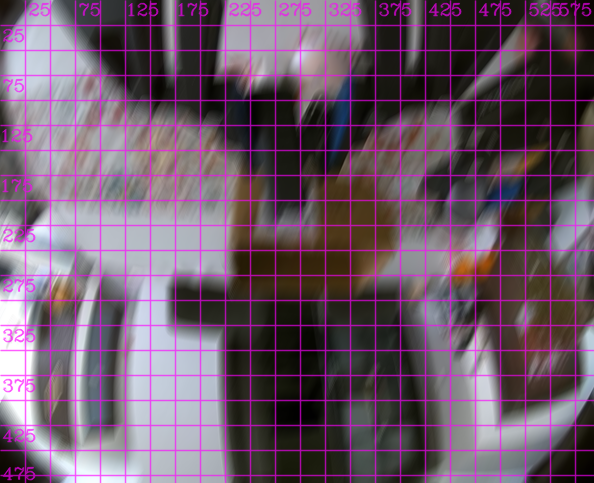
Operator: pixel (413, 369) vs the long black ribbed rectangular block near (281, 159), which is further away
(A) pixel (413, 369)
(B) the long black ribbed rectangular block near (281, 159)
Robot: (A) pixel (413, 369)
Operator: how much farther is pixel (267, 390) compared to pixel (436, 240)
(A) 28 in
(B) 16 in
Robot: (A) 28 in
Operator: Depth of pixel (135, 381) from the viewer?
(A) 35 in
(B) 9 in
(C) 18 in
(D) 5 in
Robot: (A) 35 in
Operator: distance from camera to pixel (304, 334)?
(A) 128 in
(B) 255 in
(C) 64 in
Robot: (A) 128 in
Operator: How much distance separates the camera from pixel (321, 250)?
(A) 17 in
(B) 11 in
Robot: (A) 17 in
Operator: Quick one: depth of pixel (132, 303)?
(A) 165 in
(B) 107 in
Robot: (B) 107 in
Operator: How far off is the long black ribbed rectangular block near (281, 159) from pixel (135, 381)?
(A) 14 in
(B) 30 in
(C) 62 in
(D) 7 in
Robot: (C) 62 in
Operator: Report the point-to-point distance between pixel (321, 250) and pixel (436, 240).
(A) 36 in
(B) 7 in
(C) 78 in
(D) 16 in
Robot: (D) 16 in
